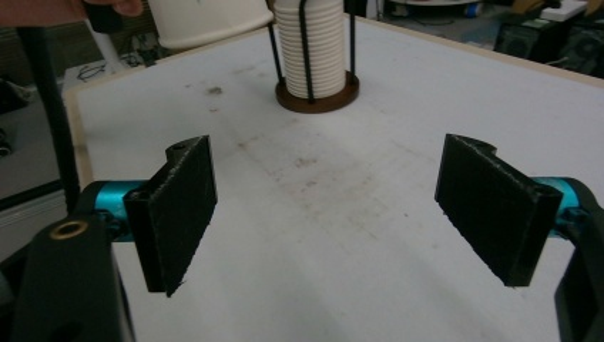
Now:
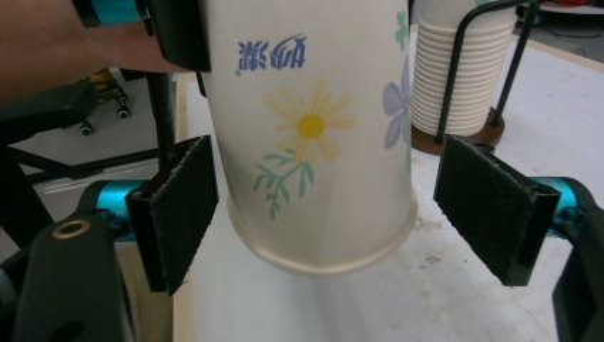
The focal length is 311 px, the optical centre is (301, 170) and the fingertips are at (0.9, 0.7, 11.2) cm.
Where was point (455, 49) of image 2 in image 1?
[301, 24]
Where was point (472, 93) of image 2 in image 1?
[325, 58]
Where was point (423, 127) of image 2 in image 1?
[296, 92]
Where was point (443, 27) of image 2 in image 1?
[290, 8]
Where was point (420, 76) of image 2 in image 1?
[285, 50]
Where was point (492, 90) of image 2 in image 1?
[341, 55]
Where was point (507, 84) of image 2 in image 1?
[352, 50]
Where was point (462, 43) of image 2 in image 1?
[305, 19]
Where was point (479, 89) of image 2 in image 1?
[329, 54]
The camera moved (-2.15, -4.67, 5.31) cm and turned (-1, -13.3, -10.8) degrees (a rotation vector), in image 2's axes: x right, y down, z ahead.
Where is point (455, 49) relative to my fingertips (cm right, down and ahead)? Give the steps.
In image 1: (301, 24)
Lens distortion: small
With the camera's turn undone = (301, 24) rotated by (1, 13.3, 10.8) degrees = (404, 21)
Parallax in x = 404 - 455 = -51 px
Pixels from centre = 404 - 301 = 103 px
Depth = (focal length * move right - pixels from centre * move ahead) / parallax = (311 * (-2.15) - 103 * 5.31) / (-51) = (-668.65 - 546.93) / (-51) = -1215.58 / (-51) = 23.8 cm
Right of the camera = (x - centre x) * depth / focal length = (455 - 301) * 23.8 / 311 = 11.8 cm
Down from the camera = (y - centre y) * depth / focal length = (49 - 170) * 23.8 / 311 = -9.3 cm
Offset = (right, down, depth) - fingertips = (11.8, -9.3, 23.8) - (0.9, 0.7, 11.2) = (10.9, -10.0, 12.6) cm
Would the fingertips close on that exact spot? no
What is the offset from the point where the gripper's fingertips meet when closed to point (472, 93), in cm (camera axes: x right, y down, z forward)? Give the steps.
In image 1: (325, 58)
Lens distortion: small
With the camera's turn undone = (325, 58) rotated by (1, 13.3, 10.8) degrees = (423, 59)
Parallax in x = 423 - 472 = -49 px
Pixels from centre = 423 - 301 = 122 px
Depth = (focal length * move right - pixels from centre * move ahead) / parallax = (311 * (-2.15) - 122 * 5.31) / (-49) = (-668.65 - 647.82) / (-49) = -1316.47 / (-49) = 26.9 cm
Right of the camera = (x - centre x) * depth / focal length = (472 - 301) * 26.9 / 311 = 14.8 cm
Down from the camera = (y - centre y) * depth / focal length = (93 - 170) * 26.9 / 311 = -6.7 cm
Offset = (right, down, depth) - fingertips = (14.8, -6.7, 26.9) - (0.9, 0.7, 11.2) = (13.9, -7.4, 15.7) cm
Would the fingertips close on that exact spot? no
